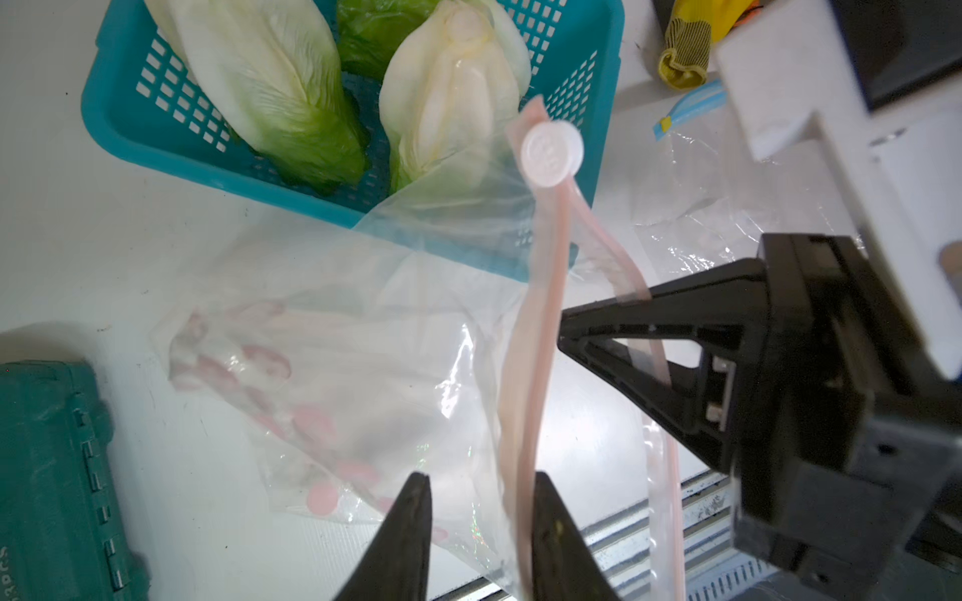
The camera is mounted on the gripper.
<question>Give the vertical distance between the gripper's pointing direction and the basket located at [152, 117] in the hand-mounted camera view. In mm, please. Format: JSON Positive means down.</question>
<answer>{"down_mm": -89}</answer>
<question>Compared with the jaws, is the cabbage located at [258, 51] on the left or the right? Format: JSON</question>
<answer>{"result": "left"}</answer>
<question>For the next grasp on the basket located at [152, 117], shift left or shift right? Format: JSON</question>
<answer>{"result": "left"}</answer>
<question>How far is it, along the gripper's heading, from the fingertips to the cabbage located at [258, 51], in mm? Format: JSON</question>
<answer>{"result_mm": 185}</answer>
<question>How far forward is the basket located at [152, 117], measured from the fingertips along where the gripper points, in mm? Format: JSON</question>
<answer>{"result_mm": 216}</answer>
